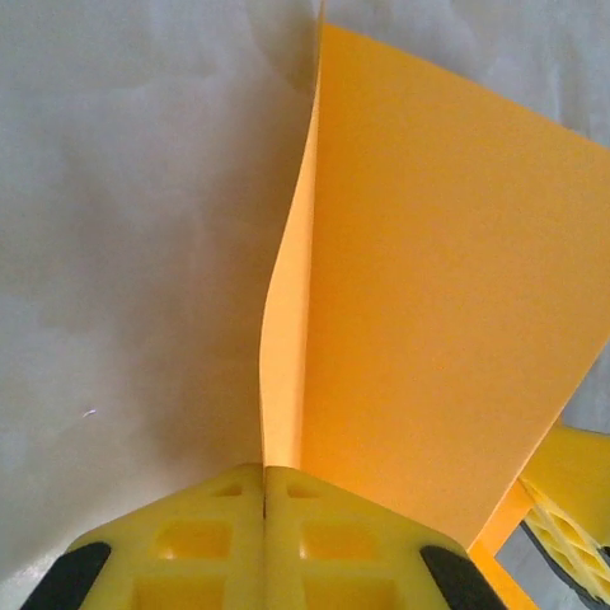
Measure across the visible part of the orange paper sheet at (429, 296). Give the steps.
Actual size ≈ 7.1 cm
Edges: (285, 236), (590, 363)
Apparent size = √((590 − 285)² + (363 − 236)²) = 330 px
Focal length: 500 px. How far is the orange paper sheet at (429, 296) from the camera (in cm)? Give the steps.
Depth = focal length × actual size / apparent size = 500 × 7.1 / 330 = 10.8 cm
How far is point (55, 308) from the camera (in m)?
0.083
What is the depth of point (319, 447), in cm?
11.7
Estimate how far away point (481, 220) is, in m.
0.107
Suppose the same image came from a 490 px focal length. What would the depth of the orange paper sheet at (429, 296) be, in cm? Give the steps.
Depth = focal length × actual size / apparent size = 490 × 7.1 / 330 = 10.5 cm
